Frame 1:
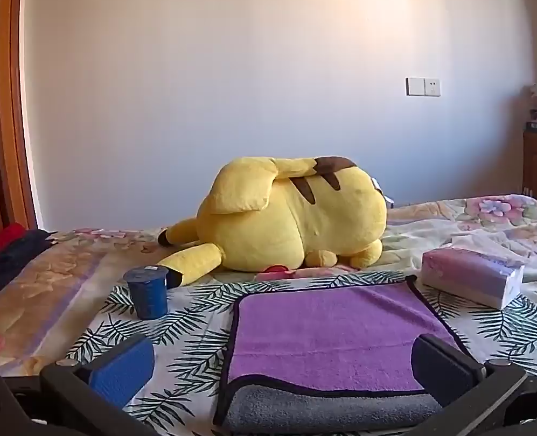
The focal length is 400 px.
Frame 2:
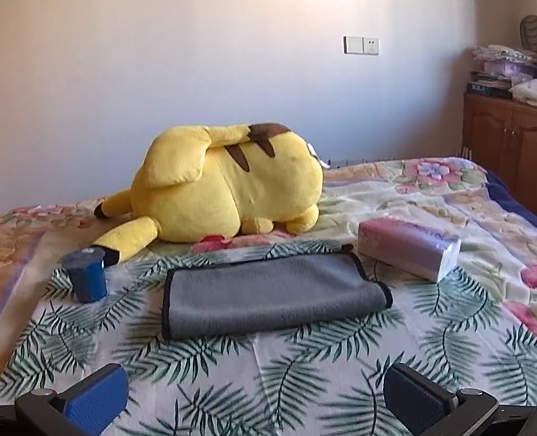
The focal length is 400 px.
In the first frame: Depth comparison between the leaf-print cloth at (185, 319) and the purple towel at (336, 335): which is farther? leaf-print cloth
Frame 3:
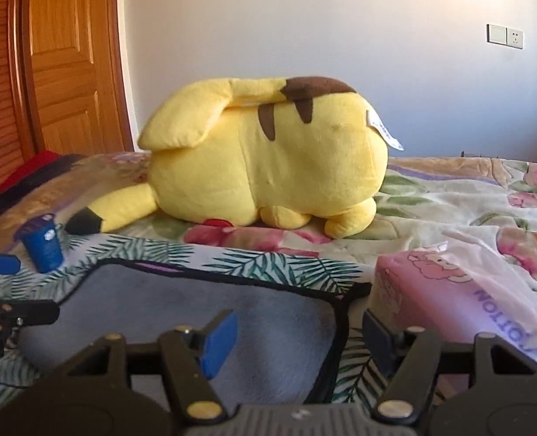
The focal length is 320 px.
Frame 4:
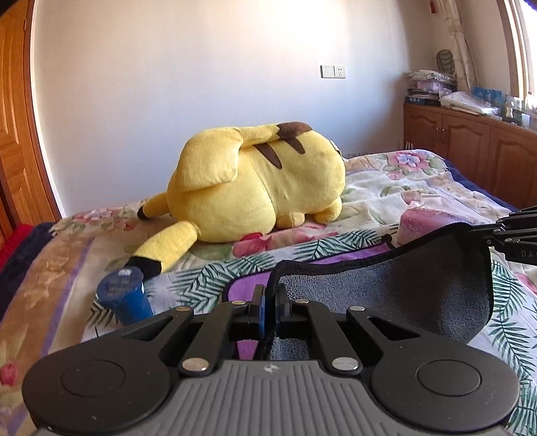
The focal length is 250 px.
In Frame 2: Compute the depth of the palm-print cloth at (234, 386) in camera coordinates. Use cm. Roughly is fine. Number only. 38
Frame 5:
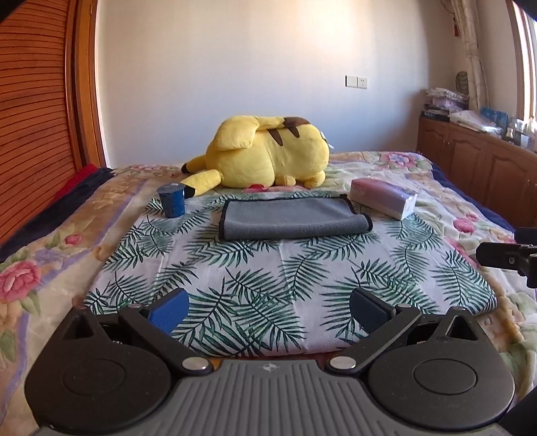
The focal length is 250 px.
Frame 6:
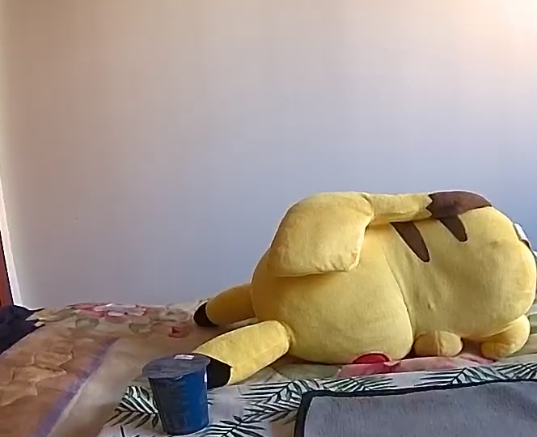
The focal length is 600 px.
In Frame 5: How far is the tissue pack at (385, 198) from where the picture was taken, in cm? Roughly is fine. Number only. 53
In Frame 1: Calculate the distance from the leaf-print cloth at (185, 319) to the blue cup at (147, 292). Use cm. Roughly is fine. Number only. 7
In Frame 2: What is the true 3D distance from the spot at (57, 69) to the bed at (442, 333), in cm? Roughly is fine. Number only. 174
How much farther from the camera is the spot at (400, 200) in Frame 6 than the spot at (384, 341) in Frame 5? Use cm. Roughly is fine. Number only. 72
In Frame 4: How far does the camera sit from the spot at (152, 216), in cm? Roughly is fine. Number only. 60
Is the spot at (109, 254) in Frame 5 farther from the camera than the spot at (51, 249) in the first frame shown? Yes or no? no
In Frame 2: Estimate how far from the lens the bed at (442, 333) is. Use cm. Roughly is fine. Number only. 44
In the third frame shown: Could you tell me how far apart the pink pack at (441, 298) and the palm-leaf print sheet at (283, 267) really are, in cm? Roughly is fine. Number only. 18
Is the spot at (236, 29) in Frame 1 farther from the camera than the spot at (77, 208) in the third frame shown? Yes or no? yes
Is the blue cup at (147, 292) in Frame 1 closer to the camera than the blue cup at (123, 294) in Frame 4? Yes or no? no
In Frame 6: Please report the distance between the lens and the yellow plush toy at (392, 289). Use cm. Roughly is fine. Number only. 75
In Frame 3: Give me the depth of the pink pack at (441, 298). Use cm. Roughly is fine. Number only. 19
